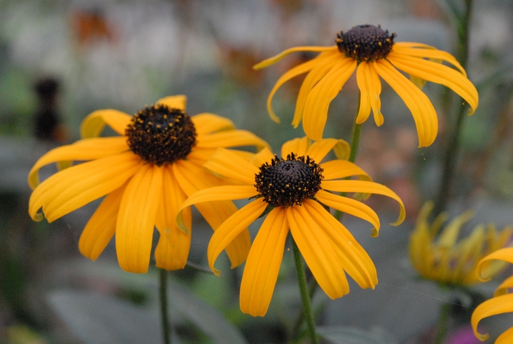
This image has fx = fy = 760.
1. Longest side of the yellow flower at (141, 181) — how long?
6.4 cm
2. The yellow flower at (141, 181) is how far from the camera?
19.9 cm
3. I'd like to know the width of the drooping petal at (81, 184).
1.0 cm
4. Roughly how far is the drooping petal at (81, 184) from the yellow flower at (141, 181) in the actual scene?
1.5 cm
